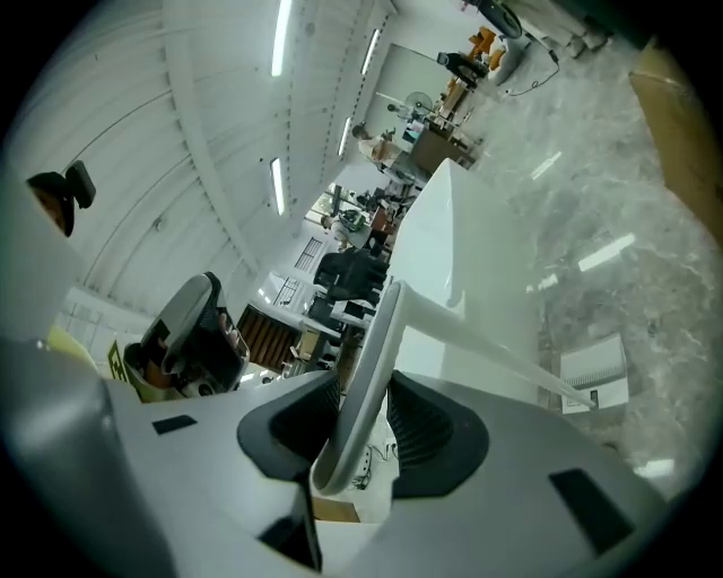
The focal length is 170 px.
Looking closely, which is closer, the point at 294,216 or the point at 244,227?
the point at 244,227

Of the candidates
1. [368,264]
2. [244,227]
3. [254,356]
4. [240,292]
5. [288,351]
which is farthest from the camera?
[288,351]

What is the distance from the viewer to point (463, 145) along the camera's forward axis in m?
1.882

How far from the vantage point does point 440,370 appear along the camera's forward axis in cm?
33.9

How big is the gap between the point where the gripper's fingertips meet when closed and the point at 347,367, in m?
3.390

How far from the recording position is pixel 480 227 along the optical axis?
2.030 feet

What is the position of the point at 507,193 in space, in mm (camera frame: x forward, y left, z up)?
(958, -1090, 714)

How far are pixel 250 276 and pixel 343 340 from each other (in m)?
2.571

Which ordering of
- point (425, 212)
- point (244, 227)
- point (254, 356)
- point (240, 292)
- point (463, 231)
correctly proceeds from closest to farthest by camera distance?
point (463, 231) → point (425, 212) → point (244, 227) → point (240, 292) → point (254, 356)

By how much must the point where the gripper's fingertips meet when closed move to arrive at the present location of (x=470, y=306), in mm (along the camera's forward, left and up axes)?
(326, -309, 2)

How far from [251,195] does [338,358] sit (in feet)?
10.995

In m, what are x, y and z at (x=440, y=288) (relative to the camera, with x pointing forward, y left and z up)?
(0.495, -0.236, 0.000)

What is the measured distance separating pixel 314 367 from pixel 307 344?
459mm

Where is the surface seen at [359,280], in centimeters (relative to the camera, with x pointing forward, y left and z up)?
(139.2, 2.3, 6.4)

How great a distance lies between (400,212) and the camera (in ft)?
14.416

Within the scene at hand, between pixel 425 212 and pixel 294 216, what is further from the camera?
pixel 294 216

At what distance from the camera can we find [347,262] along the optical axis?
1.288m

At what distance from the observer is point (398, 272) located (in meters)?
1.009

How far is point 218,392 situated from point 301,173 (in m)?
4.657

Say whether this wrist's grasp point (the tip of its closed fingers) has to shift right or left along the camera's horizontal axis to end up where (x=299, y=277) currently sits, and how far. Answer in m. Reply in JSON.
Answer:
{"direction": "left", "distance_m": 1.467}

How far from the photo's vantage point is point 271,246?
3.851m

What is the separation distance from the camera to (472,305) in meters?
0.436

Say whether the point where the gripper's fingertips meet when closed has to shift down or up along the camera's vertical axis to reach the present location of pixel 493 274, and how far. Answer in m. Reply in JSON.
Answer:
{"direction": "up", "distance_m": 0.101}

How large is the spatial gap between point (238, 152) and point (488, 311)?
309.6 centimetres

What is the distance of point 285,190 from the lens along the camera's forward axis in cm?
334.0

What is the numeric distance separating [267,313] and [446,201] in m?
4.559
